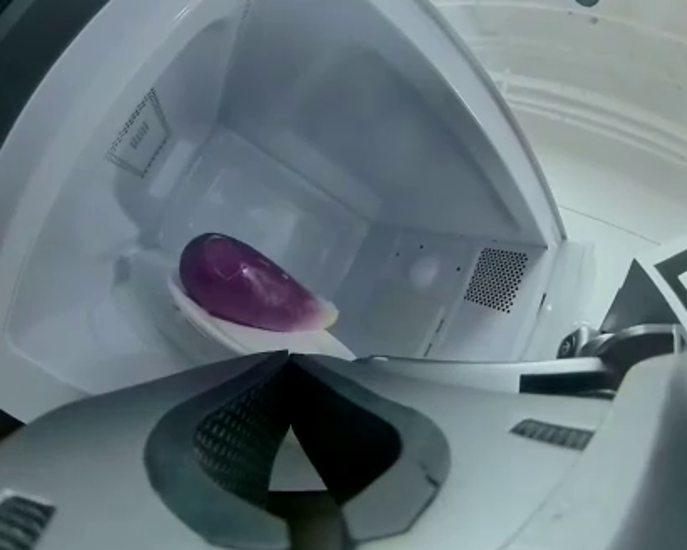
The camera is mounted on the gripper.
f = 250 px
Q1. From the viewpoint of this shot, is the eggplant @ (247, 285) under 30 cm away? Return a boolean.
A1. True

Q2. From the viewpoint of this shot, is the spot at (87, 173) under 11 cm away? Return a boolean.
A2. True

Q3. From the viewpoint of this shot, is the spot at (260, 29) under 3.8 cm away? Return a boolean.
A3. False

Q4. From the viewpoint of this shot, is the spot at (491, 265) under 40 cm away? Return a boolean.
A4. True

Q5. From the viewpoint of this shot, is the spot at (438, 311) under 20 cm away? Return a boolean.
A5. False

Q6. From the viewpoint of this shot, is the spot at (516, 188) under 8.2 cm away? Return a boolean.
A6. False

